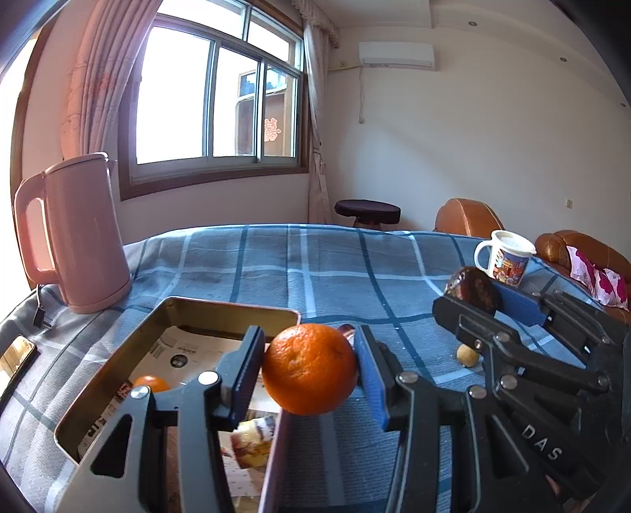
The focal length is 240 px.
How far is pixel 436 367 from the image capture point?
0.207 meters

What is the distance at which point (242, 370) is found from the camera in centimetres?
8.4

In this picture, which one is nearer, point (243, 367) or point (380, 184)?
point (243, 367)

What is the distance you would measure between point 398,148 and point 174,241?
2379 mm

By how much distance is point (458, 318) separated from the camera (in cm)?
10.4

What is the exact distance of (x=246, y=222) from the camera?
5.456ft

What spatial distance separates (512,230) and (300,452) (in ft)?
9.208

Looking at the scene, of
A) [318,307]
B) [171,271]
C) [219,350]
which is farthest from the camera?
[171,271]

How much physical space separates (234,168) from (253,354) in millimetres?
1593

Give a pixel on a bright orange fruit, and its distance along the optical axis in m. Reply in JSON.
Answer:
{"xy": [310, 369], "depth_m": 0.096}

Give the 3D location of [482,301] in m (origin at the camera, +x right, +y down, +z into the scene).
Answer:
(0.099, 0.018, 0.110)

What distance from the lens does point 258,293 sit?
0.326 m

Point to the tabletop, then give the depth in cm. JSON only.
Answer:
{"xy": [276, 276], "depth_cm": 34.6}

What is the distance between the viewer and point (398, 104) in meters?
1.905

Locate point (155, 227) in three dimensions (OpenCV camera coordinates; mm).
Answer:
(-760, -213, 1009)

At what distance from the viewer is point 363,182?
7.858 ft

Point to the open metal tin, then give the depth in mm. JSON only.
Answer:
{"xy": [221, 312], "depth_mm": 229}

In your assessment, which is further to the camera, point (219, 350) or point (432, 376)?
point (219, 350)

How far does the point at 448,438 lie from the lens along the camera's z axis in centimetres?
13.0

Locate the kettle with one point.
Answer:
[75,237]

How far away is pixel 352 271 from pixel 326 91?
263.7 cm
